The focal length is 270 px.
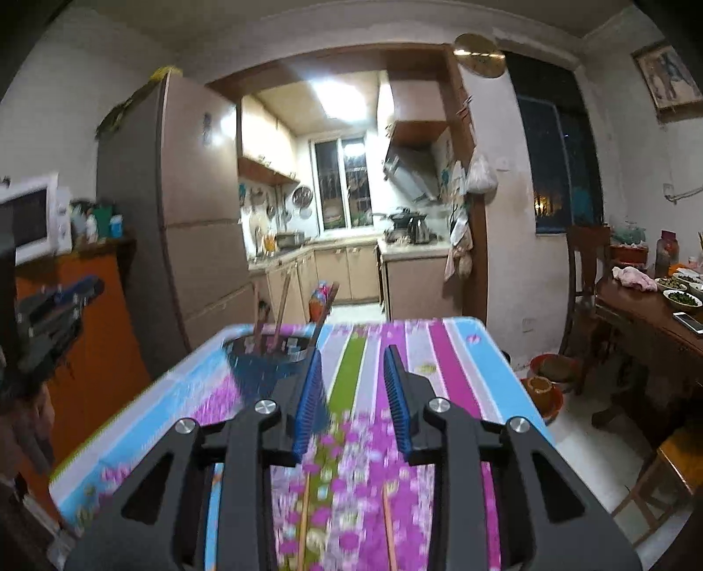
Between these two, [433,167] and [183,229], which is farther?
[433,167]

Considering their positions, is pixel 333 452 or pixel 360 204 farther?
pixel 360 204

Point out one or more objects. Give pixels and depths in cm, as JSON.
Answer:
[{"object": "fridge", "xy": [193, 197], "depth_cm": 92.1}]

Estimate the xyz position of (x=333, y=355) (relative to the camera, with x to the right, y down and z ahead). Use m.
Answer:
(-0.045, 0.144, 0.592)

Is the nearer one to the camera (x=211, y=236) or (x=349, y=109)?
(x=211, y=236)

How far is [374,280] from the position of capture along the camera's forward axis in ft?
10.43

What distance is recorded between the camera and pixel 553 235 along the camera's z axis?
1310mm

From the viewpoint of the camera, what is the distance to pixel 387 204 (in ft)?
11.28

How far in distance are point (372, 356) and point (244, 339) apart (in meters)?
0.28

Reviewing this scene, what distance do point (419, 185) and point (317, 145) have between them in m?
1.89

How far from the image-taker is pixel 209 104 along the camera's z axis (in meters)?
0.92

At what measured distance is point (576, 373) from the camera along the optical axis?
1162mm

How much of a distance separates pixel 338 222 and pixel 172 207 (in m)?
2.90

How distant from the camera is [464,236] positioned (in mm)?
1413

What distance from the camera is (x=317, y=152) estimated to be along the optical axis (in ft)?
10.93

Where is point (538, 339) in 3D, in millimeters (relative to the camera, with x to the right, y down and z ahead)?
(1243, 326, 1477)

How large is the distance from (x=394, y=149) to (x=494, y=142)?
105.0 centimetres

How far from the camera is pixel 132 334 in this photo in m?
0.81
